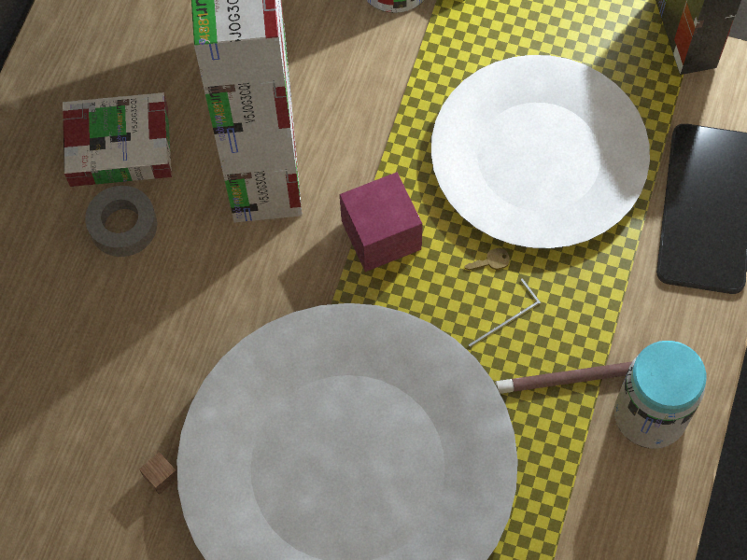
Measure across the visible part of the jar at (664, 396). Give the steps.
Actual span ≈ 5.7 cm
Endpoints: (626, 377), (694, 411)
Span in the image = √((694 − 626)² + (411 − 377)²) = 76 px
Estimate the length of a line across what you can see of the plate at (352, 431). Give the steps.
Actual span ≈ 26.5 cm
Endpoints: (181, 431), (514, 431)
Span in the image = 514 − 181 = 333 px
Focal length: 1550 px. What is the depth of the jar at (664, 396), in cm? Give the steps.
Depth = focal length × actual span / span in the image = 1550 × 5.7 / 76 = 116.2 cm
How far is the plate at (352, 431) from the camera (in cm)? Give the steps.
Depth = focal length × actual span / span in the image = 1550 × 26.5 / 333 = 123.3 cm
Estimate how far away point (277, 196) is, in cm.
129.7
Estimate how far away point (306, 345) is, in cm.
127.2
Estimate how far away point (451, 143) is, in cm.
134.5
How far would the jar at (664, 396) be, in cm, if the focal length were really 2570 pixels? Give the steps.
Depth = focal length × actual span / span in the image = 2570 × 5.7 / 76 = 192.8 cm
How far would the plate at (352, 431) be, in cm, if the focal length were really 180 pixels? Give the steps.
Depth = focal length × actual span / span in the image = 180 × 26.5 / 333 = 14.3 cm
